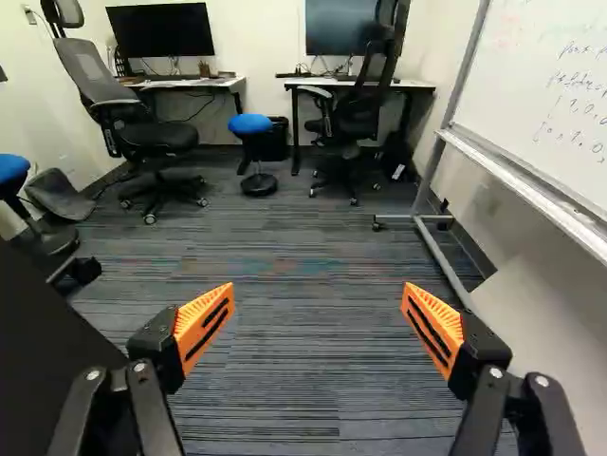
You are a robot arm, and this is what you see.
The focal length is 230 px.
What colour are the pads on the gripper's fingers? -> The pads on the gripper's fingers are orange.
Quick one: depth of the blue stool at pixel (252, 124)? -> 1.56 meters
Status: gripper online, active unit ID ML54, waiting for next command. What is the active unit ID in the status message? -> ML54
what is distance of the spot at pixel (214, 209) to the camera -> 1.76 meters
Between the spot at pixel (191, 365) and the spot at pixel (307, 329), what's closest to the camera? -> the spot at pixel (191, 365)
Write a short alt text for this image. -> A robot gripper's view of an office with desks, monitors, chairs and a whiteboard.
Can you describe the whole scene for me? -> This is an office room with a dark striped carpet, seen from above a two-fingered gripper. Two desks with monitors stand against the far wall, with office chairs and a round stool near them. A whiteboard on a wheeled stand with handwriting on it is on the right.
